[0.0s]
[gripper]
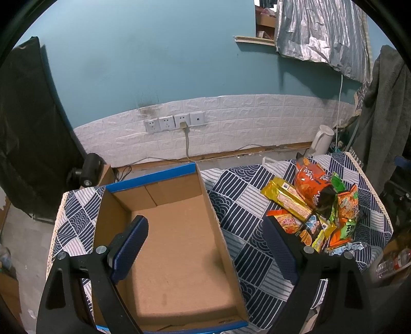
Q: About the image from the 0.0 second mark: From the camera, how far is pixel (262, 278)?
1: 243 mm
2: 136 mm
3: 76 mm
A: 1
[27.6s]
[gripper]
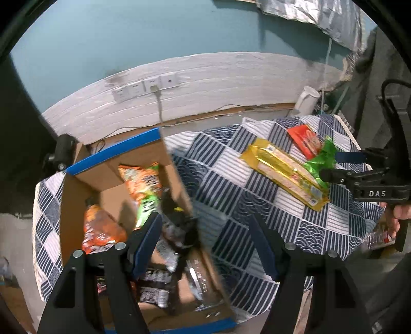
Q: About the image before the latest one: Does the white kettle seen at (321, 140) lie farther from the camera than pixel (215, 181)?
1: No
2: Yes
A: 2
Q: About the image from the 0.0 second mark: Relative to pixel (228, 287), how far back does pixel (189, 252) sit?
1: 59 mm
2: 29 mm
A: 1
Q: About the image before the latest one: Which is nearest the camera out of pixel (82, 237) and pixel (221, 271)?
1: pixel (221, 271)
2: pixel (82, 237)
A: 1
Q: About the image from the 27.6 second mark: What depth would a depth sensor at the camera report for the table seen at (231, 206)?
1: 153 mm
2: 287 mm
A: 2
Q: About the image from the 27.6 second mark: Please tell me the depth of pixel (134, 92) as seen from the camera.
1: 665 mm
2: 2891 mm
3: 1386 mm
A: 1
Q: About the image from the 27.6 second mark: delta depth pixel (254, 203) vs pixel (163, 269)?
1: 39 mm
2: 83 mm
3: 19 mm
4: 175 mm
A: 2
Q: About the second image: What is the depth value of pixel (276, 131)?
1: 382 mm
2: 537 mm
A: 1
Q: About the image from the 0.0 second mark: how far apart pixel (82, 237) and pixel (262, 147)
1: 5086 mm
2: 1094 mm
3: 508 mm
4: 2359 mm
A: 2
